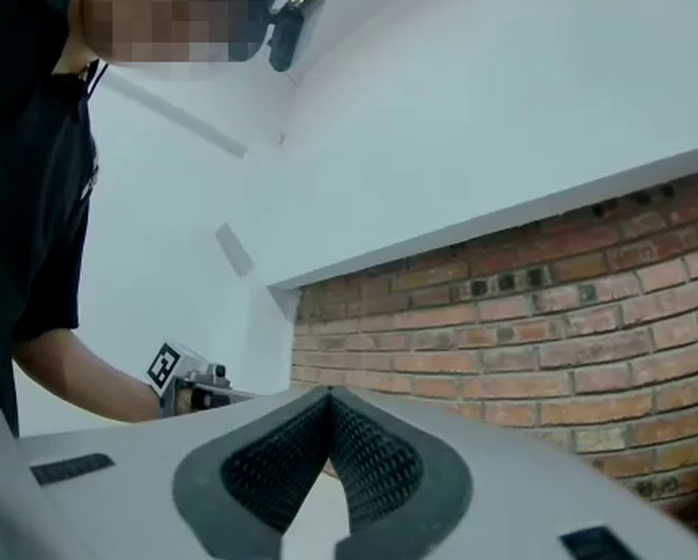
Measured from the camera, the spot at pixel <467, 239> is 57.0 cm away.
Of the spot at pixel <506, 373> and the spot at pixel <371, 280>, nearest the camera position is the spot at pixel <506, 373>.
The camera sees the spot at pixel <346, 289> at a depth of 88.2 cm.
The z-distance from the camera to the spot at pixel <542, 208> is 42.3 cm.
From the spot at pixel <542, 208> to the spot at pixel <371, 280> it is 53.0 cm.
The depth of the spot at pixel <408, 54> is 77.7 cm.
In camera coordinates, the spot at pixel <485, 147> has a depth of 48.7 cm.
